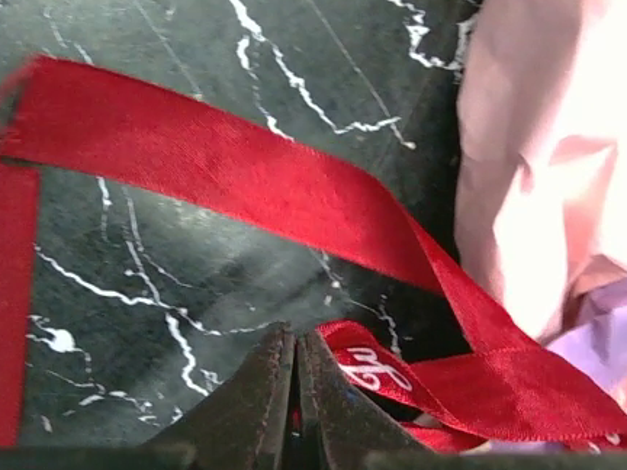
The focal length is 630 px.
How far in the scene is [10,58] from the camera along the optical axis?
5.50 inches

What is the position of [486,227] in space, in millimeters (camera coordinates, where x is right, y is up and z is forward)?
(47, 2, 171)

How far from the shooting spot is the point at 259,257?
0.18m

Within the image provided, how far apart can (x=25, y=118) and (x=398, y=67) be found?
0.332 feet

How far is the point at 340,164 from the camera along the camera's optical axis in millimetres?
182

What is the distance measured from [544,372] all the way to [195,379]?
95 mm

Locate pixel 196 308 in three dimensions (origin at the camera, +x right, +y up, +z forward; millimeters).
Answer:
(-33, -21, 174)

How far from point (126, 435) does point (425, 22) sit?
0.15 meters

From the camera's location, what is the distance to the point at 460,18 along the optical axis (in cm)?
18.9

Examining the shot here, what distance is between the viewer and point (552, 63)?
0.15 meters

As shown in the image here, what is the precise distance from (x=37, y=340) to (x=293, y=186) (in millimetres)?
78

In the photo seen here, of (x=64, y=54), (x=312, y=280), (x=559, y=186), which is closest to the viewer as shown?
(x=64, y=54)

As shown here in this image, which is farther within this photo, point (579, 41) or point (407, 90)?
point (407, 90)

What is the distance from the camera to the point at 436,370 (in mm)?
160

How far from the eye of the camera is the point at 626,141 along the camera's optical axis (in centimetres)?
16.1

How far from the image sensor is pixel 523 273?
17.0 cm

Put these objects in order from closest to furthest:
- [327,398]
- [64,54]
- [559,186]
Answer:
[327,398] → [64,54] → [559,186]

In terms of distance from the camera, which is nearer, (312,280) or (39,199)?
(39,199)

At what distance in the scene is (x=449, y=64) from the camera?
19.1 centimetres

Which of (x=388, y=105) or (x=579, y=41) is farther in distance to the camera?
(x=388, y=105)

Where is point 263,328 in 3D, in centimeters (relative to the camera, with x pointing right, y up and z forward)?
(-1.5, -2.8, 18.5)

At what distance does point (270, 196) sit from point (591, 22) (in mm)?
88

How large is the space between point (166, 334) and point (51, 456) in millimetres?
142
